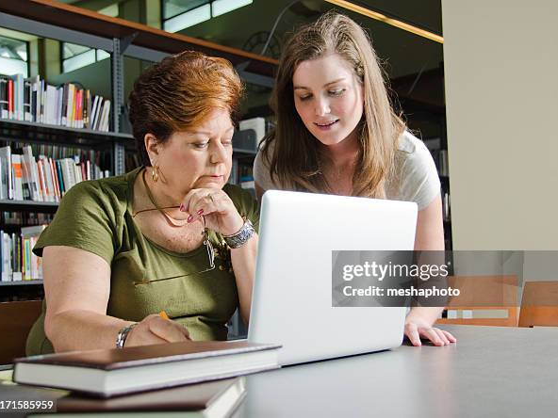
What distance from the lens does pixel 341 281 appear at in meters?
0.97

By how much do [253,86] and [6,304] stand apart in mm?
5259

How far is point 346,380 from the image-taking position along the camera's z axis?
848 millimetres

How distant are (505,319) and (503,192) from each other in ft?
2.44

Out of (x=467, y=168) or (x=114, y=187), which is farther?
(x=467, y=168)

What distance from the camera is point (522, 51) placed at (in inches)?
101

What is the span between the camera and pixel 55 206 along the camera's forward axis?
403cm

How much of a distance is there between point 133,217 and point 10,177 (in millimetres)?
2868

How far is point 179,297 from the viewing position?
4.04 feet

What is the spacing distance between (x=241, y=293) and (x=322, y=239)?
437mm

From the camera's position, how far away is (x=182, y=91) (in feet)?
4.12

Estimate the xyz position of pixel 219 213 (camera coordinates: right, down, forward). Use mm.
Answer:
(-115, 8, 1240)

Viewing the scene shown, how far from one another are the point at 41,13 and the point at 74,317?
3276 mm

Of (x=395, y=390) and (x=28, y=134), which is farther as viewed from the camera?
(x=28, y=134)

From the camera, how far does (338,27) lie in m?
1.56

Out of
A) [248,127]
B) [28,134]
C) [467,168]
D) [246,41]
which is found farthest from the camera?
[246,41]

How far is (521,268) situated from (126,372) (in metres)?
2.27

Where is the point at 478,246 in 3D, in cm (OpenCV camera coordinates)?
(82, 15, 266)

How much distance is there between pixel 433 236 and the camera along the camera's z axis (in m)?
1.47

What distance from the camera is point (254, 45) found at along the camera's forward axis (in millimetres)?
7211

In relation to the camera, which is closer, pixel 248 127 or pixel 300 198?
pixel 300 198

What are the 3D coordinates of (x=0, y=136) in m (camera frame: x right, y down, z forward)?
(-1.74, -0.45, 4.05)

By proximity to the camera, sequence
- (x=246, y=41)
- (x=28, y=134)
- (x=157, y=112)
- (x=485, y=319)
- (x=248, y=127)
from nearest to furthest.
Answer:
(x=157, y=112) → (x=485, y=319) → (x=28, y=134) → (x=248, y=127) → (x=246, y=41)
